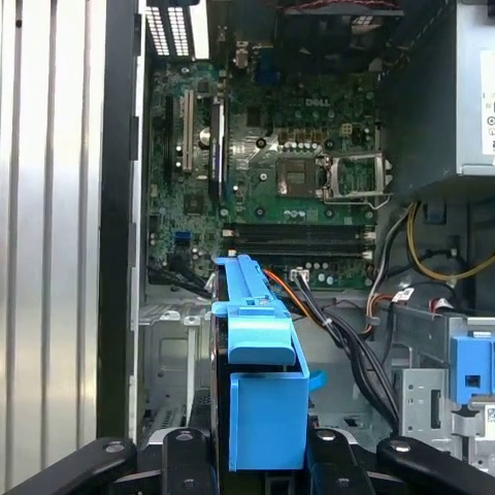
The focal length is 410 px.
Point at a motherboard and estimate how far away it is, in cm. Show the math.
Position in the image: (268, 167)
Opposite edges: (262, 264), (271, 74)
Size in the image = sqrt((271 - 262)^2 + (264 - 74)^2) = 190 px
Real size ≈ 20.7 cm
Distance = focal length * real size / size in the image = 410 * 20.7 / 190 = 44.7 cm
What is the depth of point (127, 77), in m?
0.285
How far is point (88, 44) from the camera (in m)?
0.467
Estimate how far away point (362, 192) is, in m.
0.439
